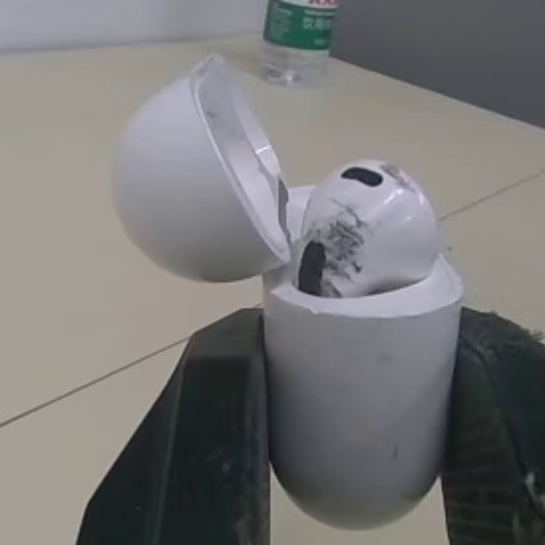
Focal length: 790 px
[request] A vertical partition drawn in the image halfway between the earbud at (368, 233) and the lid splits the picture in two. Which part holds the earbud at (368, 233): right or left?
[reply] right
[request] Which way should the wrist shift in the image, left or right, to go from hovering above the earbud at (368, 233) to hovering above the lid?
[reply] left
